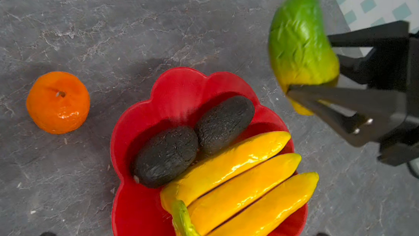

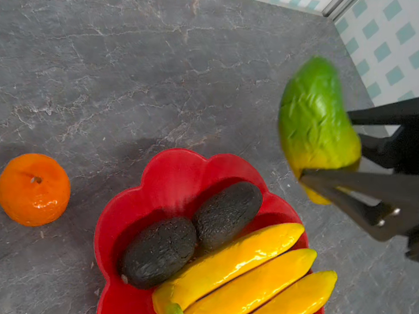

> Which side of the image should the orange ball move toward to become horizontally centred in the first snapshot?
right
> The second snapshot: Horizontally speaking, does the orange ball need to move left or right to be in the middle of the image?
right
